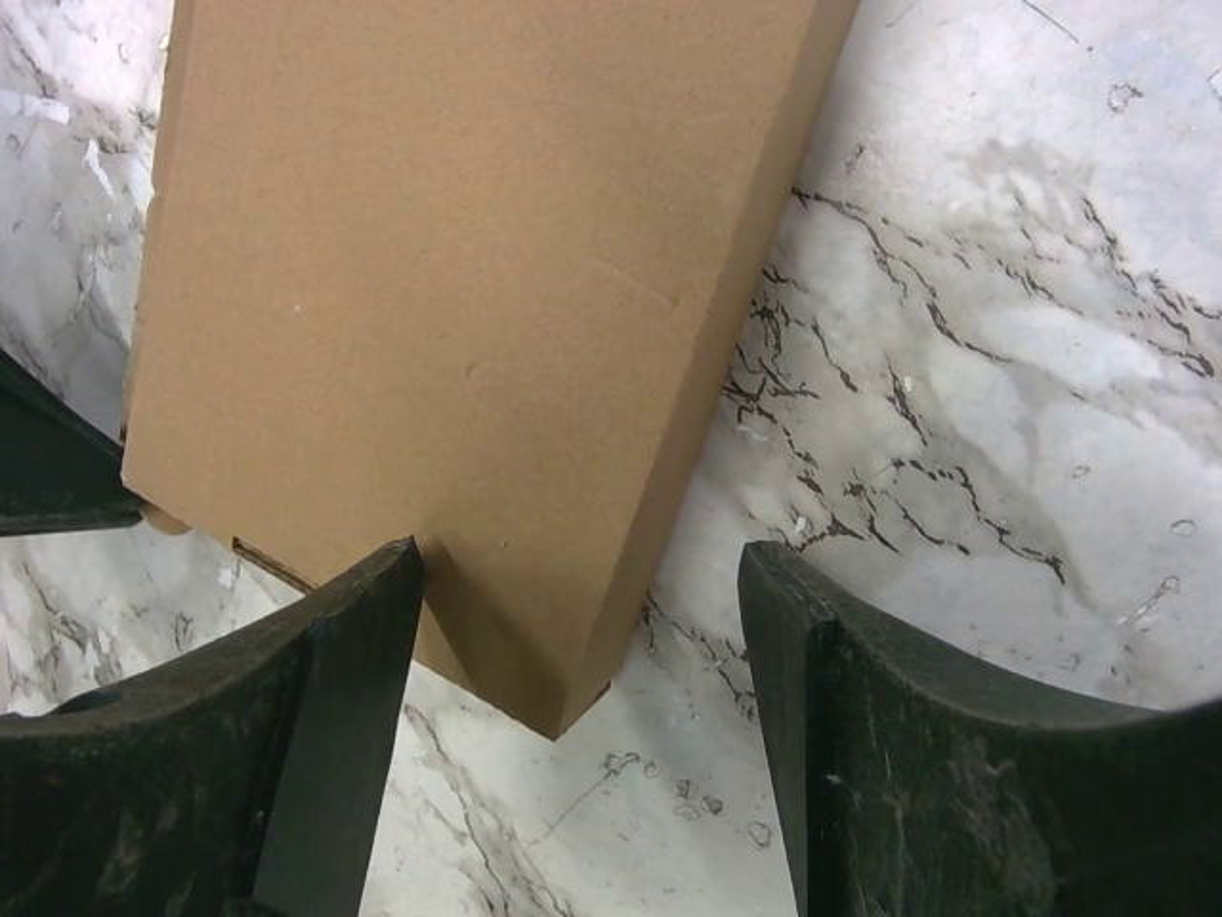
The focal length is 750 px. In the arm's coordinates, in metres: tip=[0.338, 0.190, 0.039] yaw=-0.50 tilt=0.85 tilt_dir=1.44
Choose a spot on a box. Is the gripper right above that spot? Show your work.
Box: at (461, 237)
Going straight down, the gripper lands at: (580, 554)
Gap right in the image ≈ -0.021 m
Gap up in the image ≈ 0.061 m
Image right, in the arm's axes = (cos(yaw), sin(yaw)) = (cos(-0.50), sin(-0.50)) = (0.878, -0.479)
Image up, in the arm's axes = (-sin(yaw), cos(yaw)) = (0.479, 0.878)
Move = gap right × image right + gap up × image up = -0.021 × (0.878, -0.479) + 0.061 × (0.479, 0.878) = (0.011, 0.064) m
New position = tip + move = (0.338, 0.190) + (0.011, 0.064) = (0.349, 0.254) m
Length of the move = √(0.011² + 0.064²) = 0.065 m
Lined up (within 0.02 m)? 0.065 ≥ 0.02, so no
